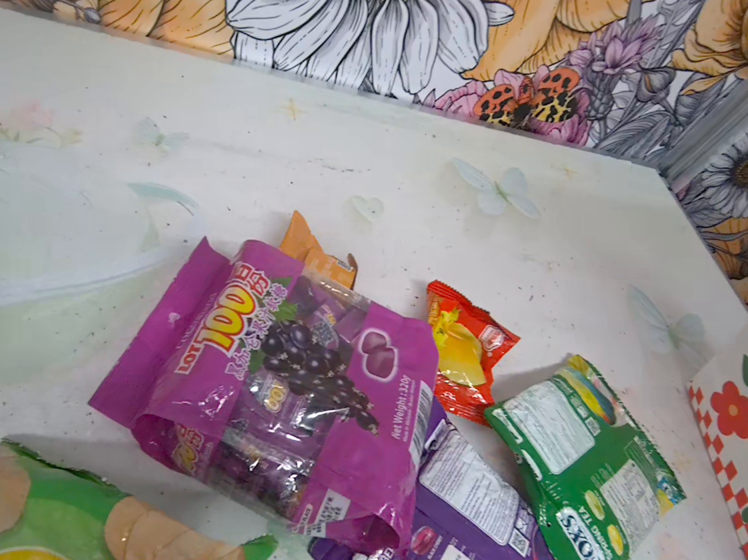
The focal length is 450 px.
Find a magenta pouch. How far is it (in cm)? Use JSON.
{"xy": [269, 382], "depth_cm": 23.3}
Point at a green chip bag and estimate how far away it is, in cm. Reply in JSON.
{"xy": [602, 485], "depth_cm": 31.7}
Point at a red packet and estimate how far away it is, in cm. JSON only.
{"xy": [473, 340], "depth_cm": 35.8}
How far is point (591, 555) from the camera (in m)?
0.291
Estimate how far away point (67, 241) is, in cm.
31.3
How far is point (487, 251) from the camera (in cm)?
45.9
